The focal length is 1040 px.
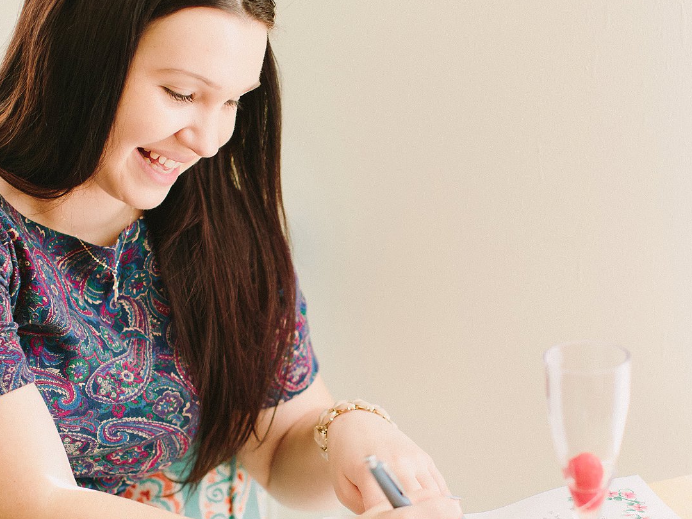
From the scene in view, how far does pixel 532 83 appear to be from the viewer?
142cm

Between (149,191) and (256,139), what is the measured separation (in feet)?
0.63

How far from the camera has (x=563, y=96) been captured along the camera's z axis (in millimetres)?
1413

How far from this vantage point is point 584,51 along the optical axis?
140 cm

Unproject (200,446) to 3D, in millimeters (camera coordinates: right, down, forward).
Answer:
(-179, 231, 1270)

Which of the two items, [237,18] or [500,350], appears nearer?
[237,18]

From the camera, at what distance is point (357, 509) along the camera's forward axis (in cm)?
106

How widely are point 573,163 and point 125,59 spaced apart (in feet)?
2.19

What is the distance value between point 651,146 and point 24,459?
35.9 inches

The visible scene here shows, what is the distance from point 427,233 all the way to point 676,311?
366 millimetres

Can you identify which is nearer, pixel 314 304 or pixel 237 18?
pixel 237 18

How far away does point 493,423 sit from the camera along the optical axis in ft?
5.04

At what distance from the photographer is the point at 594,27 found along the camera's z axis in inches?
54.6

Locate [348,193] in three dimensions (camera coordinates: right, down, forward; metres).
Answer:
(0.00, -0.10, 1.54)

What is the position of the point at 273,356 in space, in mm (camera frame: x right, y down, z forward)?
(-88, 119, 1270)

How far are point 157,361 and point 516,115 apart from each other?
1.97 ft

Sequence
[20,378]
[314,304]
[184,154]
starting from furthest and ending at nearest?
[314,304]
[184,154]
[20,378]

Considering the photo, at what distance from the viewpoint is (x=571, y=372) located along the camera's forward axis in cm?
72

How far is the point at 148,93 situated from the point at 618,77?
66 cm

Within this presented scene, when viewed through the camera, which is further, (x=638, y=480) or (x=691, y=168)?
(x=691, y=168)

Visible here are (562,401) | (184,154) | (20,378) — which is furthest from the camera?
(184,154)

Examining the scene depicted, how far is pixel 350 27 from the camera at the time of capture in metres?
1.48

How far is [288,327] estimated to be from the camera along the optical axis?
1.29 meters
